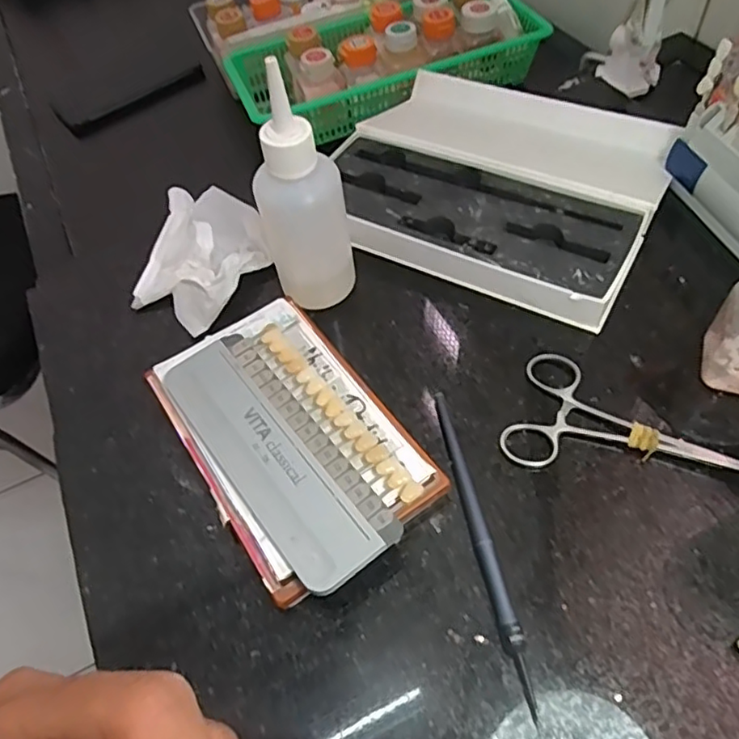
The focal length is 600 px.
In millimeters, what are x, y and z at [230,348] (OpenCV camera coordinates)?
(-77, -12, 332)

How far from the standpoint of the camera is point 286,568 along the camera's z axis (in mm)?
265

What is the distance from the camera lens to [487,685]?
25.1cm

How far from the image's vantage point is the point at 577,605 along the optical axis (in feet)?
0.869

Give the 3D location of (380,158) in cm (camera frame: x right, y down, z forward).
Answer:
(0.8, -14.7, 42.1)

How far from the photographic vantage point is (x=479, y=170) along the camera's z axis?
0.405m

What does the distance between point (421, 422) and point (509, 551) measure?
3.16 inches

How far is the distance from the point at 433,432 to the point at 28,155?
54.5cm

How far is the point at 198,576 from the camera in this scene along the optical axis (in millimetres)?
288

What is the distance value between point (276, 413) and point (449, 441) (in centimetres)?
9.1

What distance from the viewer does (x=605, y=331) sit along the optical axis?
1.143 feet

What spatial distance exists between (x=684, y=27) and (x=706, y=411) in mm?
400

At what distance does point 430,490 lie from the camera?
28.6 centimetres

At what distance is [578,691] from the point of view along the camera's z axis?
247mm

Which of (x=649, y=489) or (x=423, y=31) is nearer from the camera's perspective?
(x=649, y=489)

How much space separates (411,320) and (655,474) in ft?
0.515

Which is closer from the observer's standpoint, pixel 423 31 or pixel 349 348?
pixel 349 348

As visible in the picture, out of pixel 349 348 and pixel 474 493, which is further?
pixel 349 348

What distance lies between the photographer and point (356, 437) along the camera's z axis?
0.959ft

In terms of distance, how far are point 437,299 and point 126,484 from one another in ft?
0.680

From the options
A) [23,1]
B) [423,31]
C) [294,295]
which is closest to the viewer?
[294,295]

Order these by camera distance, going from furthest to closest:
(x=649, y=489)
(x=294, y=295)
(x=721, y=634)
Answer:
(x=294, y=295)
(x=649, y=489)
(x=721, y=634)

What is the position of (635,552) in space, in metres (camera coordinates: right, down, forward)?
(0.122, 0.084, 0.276)
